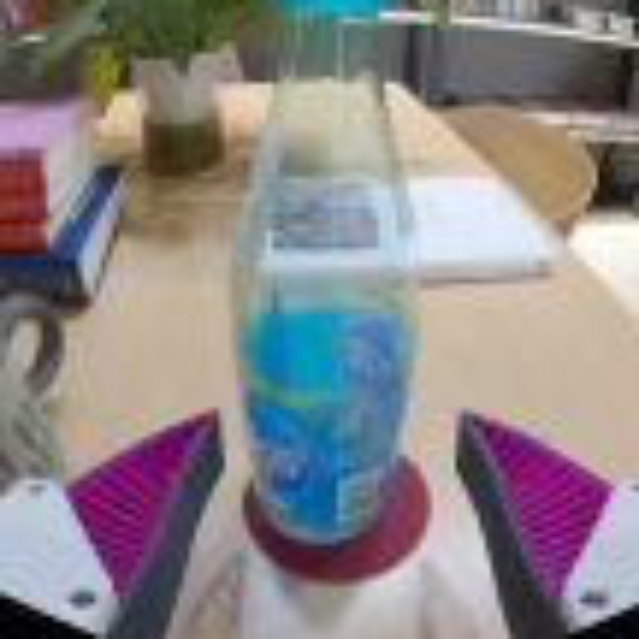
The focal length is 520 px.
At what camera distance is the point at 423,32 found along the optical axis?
1.649 m

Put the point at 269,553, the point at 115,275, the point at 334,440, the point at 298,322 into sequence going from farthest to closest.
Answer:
the point at 115,275
the point at 269,553
the point at 334,440
the point at 298,322

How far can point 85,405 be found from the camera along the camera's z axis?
284 mm

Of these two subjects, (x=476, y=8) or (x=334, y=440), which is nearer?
(x=334, y=440)

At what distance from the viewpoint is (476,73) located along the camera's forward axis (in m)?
1.882

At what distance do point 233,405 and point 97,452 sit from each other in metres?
0.083

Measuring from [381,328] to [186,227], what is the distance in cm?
34.6

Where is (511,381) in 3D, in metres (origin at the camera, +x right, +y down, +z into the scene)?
(0.118, 0.042, 0.307)

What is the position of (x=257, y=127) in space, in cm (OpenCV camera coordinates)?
(-8.9, -26.7, 68.6)

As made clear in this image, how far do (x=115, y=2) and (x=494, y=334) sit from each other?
1.342 ft

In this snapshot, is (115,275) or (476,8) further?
(476,8)

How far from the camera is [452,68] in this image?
6.084 feet

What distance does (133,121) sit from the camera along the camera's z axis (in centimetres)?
71.5

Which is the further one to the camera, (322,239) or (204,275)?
(204,275)

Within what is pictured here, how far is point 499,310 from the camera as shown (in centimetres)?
36.3

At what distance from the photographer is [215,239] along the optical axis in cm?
43.7

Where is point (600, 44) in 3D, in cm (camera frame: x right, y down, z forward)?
(127.6, -117.5, 182.4)

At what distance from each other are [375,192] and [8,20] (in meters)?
2.000

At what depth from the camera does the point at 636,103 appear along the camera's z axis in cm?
184.8

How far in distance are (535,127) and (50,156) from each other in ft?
2.490

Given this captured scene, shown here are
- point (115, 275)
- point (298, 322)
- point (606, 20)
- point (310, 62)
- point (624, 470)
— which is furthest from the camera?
point (606, 20)

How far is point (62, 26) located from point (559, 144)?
723mm

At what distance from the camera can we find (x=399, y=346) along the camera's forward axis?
0.156m
